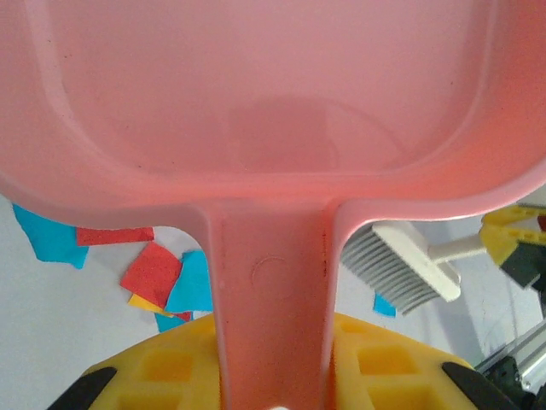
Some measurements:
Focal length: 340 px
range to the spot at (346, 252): 43.8 cm
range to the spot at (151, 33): 9.2 cm
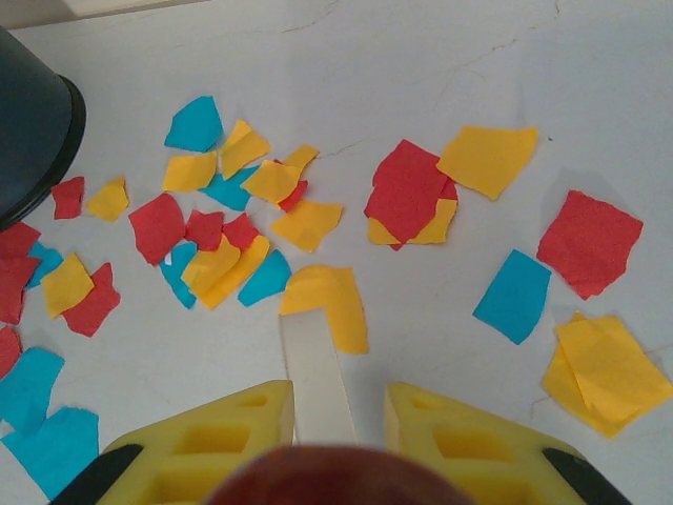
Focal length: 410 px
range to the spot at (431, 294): 29.9 cm
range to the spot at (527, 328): 27.4 cm
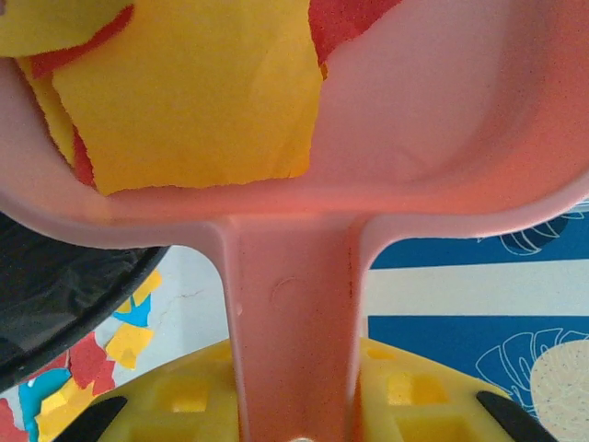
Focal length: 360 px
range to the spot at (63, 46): 8.1 cm
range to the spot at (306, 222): 6.3 cm
